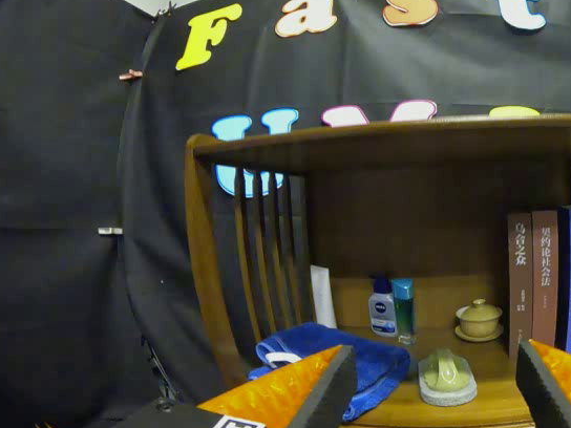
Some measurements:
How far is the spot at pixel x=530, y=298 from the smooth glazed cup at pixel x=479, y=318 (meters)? 0.118 meters or so.
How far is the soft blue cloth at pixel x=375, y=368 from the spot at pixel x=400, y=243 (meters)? 0.310 meters or so.
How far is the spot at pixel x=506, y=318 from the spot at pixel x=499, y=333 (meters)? 0.056 meters or so.
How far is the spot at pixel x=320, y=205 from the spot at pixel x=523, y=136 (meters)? 0.460 meters or so.
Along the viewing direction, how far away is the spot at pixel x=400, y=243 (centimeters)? The camera is 63.3 centimeters from the spot at pixel x=400, y=243.
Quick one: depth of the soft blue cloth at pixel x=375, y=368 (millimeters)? It's 400 millimeters away.
